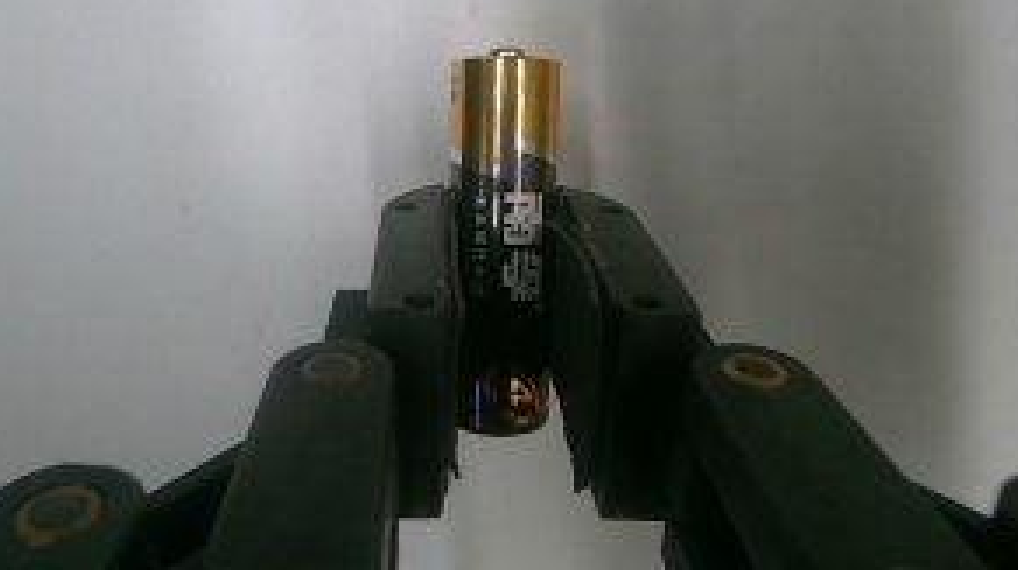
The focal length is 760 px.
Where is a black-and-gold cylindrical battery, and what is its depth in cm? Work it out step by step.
Pixel: (505, 85)
Edge pixels: (505, 50), (505, 431)
Span in pixels = 431 - 50 = 381 px
Real span ≈ 4.8 cm
Distance from the camera = focal length * real span / span in pixels = 760 * 4.8 / 381 = 9.6 cm
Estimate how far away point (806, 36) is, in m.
0.126
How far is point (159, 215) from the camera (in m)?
0.129
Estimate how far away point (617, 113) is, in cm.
12.7
